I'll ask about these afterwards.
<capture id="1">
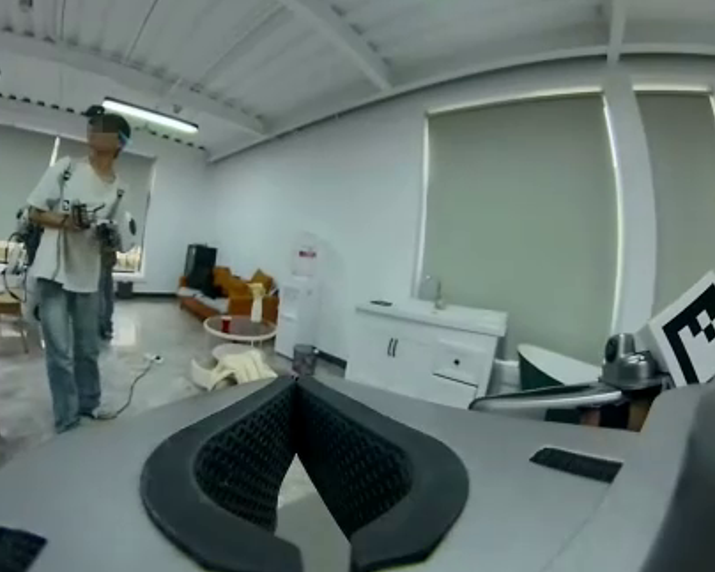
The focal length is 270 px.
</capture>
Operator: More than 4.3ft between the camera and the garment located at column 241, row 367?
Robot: No.
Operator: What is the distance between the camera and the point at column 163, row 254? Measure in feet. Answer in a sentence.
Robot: Along the camera's viewing axis, the point at column 163, row 254 is 12.0ft out.
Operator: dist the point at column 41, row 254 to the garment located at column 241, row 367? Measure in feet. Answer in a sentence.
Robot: Taking depth into account, the point at column 41, row 254 and the garment located at column 241, row 367 are 3.7ft apart.
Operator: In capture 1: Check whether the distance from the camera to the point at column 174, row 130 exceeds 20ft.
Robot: No.
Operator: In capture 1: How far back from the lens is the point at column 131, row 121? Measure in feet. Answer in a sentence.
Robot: The camera is separated from the point at column 131, row 121 by 8.5ft.
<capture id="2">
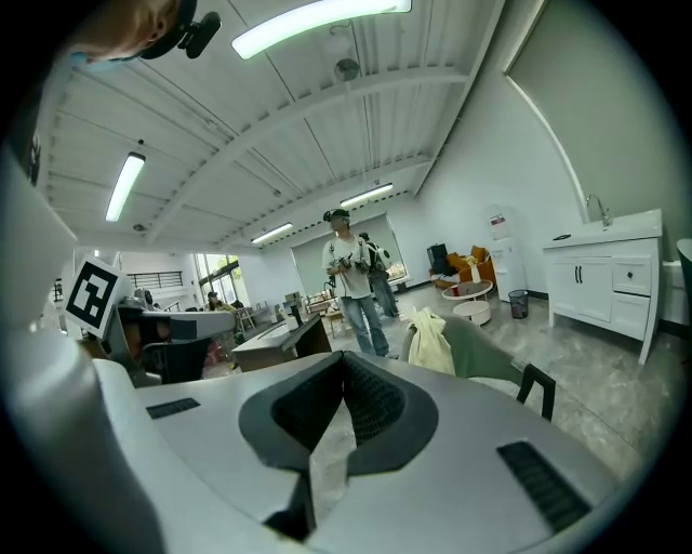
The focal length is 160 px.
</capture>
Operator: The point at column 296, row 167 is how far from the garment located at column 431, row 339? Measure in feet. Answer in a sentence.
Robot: distance from the garment located at column 431, row 339 to the point at column 296, row 167 is roughly 9.1ft
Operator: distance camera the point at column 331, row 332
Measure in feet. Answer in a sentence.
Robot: In this image, the depth of the point at column 331, row 332 is roughly 10.1ft.
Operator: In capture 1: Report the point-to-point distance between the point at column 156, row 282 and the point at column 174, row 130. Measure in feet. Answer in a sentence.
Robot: A straight line from the point at column 156, row 282 to the point at column 174, row 130 would be 8.4ft long.
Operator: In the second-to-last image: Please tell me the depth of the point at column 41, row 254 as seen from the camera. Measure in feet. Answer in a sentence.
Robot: From the lens, the point at column 41, row 254 is about 2.2ft away.
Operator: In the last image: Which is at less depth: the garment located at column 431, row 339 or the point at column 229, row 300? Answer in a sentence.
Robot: Depth-wise, of the garment located at column 431, row 339 and the point at column 229, row 300, the nearer is the garment located at column 431, row 339.
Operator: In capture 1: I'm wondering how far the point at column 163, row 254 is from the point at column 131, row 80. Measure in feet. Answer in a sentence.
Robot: The real-world distance between the point at column 131, row 80 and the point at column 163, row 254 is approximately 9.3ft.
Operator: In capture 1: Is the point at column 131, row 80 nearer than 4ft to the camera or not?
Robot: No.
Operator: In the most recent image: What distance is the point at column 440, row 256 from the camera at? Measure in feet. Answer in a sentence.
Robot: The depth at the point at column 440, row 256 is 12.0ft.
